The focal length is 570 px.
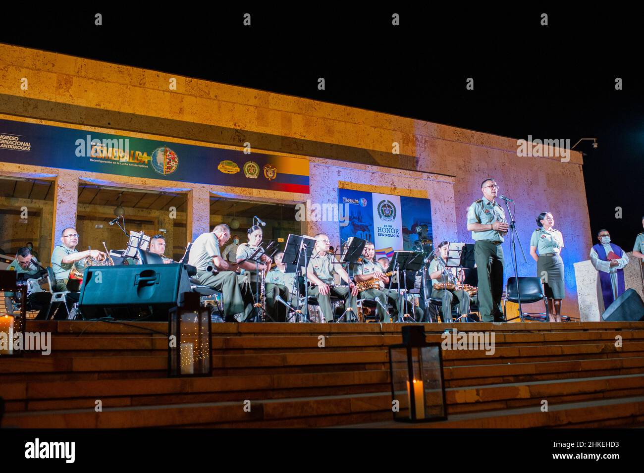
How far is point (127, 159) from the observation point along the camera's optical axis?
930 cm

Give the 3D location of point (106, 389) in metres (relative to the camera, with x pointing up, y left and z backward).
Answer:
(-0.82, 1.16, -3.08)

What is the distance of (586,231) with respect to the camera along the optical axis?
13.9 metres

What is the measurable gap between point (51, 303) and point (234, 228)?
3920mm

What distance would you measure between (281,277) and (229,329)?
370 centimetres

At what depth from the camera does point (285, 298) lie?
7.09 metres

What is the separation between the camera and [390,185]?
11.6 m

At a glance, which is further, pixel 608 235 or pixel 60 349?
pixel 608 235

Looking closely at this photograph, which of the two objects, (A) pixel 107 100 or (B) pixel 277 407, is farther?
(A) pixel 107 100

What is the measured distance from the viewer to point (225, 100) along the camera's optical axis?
10320 mm

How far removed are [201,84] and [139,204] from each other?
243 centimetres

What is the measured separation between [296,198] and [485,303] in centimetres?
512

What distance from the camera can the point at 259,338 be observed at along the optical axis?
4230mm

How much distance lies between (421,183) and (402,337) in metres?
9.22

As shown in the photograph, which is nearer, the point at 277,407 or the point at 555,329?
the point at 277,407

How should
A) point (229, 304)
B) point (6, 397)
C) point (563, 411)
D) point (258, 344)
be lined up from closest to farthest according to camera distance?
point (6, 397) → point (563, 411) → point (258, 344) → point (229, 304)

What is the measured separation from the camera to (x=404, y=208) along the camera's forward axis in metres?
11.5

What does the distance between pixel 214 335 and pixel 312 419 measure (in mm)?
1272

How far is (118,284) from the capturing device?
4.44 metres

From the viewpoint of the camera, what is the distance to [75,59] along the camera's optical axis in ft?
30.2

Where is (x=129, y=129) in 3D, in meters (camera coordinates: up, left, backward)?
(1.76, 3.16, -9.36)

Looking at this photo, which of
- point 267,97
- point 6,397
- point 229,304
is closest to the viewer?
point 6,397

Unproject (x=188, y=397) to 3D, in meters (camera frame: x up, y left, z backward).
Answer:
(-0.92, 0.76, -3.28)
